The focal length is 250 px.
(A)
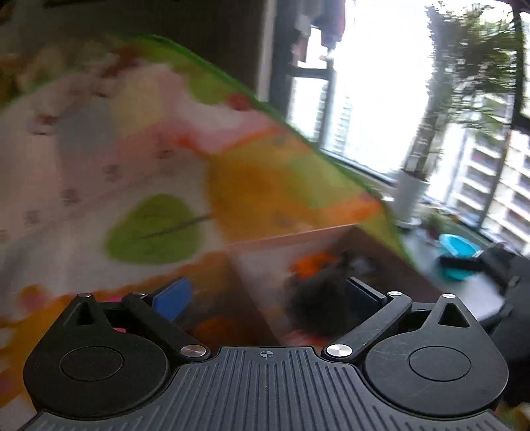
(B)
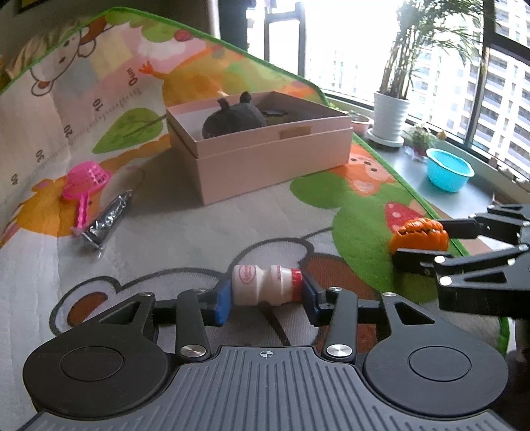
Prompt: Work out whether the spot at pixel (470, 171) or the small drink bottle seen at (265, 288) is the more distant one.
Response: The spot at pixel (470, 171).

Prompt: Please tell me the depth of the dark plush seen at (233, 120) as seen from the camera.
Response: About 0.290 meters from the camera.

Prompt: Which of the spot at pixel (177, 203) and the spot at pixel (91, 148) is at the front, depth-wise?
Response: The spot at pixel (177, 203), it seems.

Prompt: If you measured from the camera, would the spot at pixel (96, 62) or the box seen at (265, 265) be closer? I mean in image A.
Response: Pretty sure it's the box seen at (265, 265).

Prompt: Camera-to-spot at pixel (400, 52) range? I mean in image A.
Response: It's about 1.727 meters away.

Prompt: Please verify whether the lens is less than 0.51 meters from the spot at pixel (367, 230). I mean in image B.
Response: yes

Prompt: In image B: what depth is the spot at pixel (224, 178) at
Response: Looks like 0.235 meters.

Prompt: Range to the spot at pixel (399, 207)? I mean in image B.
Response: The depth is 0.240 meters.

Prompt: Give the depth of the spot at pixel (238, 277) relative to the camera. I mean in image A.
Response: Depth: 0.226 meters.

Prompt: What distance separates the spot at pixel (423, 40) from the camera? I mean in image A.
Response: It's 1.482 meters away.

